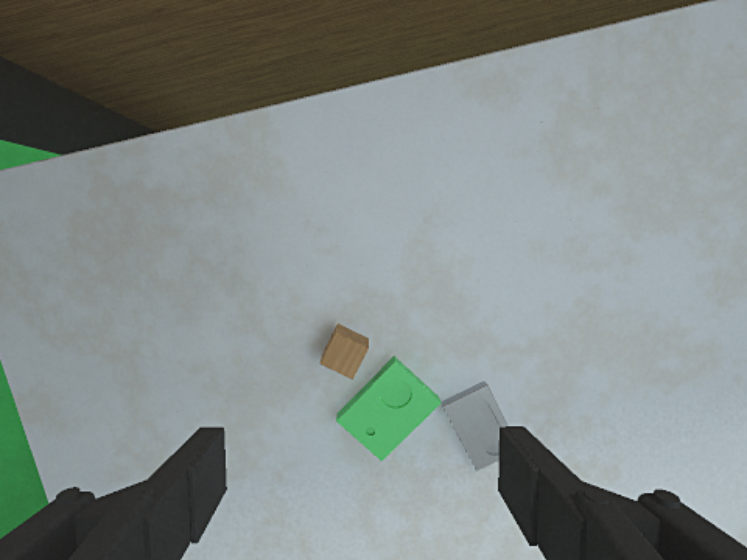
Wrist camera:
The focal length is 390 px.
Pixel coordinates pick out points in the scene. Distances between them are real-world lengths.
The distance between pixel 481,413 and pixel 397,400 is 8.5 cm.
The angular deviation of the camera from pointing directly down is 8 deg.
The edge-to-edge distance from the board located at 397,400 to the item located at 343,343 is 2.1 cm.
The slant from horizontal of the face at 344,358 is 0 deg.
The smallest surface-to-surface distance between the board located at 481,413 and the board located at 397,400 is 0.6 cm.
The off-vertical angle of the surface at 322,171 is 90 deg.
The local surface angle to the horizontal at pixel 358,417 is 0 deg.
